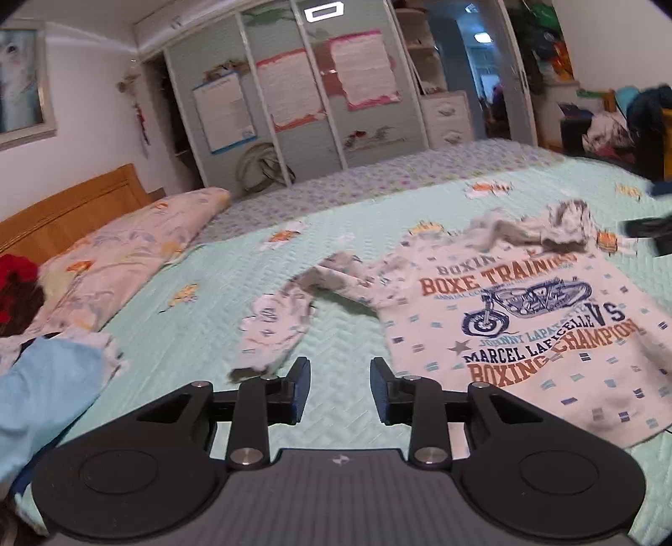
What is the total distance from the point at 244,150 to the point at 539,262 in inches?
95.97

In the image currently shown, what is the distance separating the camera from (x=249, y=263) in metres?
0.743

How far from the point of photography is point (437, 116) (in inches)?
84.30

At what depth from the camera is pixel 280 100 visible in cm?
210.7

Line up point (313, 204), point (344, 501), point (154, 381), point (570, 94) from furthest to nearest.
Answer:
point (570, 94)
point (313, 204)
point (154, 381)
point (344, 501)

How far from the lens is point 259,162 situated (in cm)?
235.4

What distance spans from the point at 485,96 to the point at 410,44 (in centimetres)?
243.7

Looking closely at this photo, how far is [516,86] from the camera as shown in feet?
6.616

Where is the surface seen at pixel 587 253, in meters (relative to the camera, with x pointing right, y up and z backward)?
(0.390, 0.059, -0.379)

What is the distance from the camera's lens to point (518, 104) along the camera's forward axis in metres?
2.162

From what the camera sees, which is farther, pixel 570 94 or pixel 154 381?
pixel 570 94

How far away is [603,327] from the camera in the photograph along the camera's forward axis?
0.262 meters

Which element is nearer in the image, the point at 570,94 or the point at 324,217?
the point at 324,217

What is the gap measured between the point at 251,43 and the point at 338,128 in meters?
1.042

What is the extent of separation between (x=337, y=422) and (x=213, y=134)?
259.3cm

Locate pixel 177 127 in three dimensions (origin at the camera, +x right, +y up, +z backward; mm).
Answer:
(-1436, 1448, -2237)

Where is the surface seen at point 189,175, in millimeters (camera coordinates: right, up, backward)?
(-1383, 1056, -2516)

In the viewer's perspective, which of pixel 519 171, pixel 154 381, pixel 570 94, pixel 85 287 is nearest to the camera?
pixel 154 381

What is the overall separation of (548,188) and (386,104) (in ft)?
6.181

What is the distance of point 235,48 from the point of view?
1.849 metres

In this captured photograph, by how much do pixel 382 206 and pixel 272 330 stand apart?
541mm

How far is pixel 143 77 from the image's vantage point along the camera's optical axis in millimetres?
1809

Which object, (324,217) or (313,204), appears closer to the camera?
(324,217)
